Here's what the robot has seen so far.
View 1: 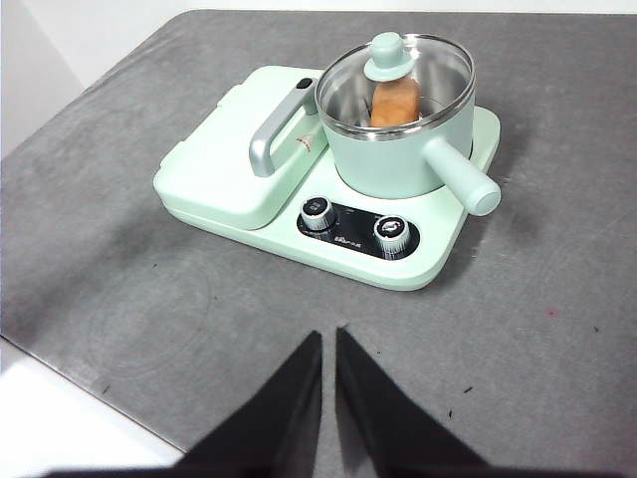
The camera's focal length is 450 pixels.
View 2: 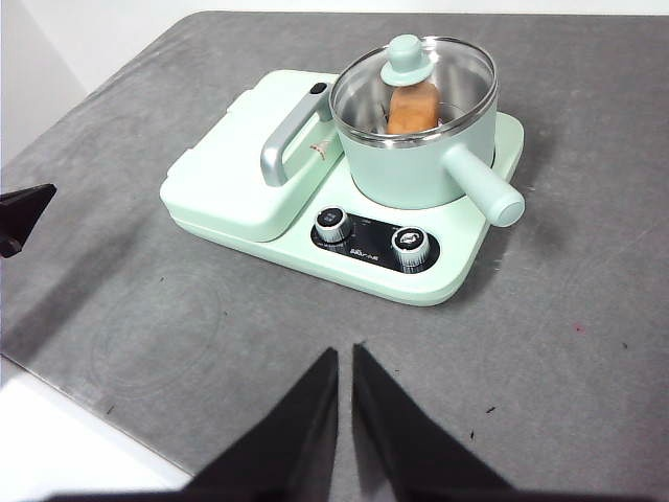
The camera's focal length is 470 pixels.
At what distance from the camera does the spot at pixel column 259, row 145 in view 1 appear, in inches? roughly 18.7 in
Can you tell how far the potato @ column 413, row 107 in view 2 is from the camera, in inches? roughly 17.3 in
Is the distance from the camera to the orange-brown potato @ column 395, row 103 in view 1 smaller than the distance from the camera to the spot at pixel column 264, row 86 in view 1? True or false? true
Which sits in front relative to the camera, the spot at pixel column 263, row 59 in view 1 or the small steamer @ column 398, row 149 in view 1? the small steamer @ column 398, row 149 in view 1
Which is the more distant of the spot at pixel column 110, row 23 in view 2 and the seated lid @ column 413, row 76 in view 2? the spot at pixel column 110, row 23 in view 2
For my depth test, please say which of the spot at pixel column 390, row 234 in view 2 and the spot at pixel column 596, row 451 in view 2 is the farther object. the spot at pixel column 390, row 234 in view 2
